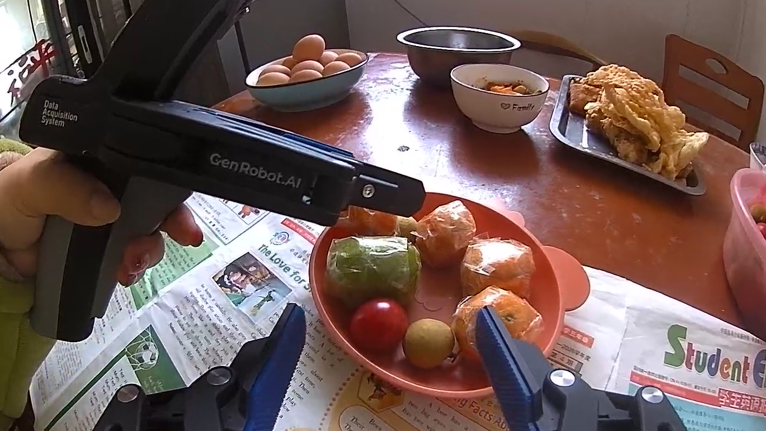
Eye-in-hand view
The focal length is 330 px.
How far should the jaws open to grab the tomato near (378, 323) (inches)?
around 1.2 inches
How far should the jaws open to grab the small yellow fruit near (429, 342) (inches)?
around 1.0 inches
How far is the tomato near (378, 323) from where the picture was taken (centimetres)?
around 16.1 centimetres
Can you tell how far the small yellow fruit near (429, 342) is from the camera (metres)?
around 0.159 metres
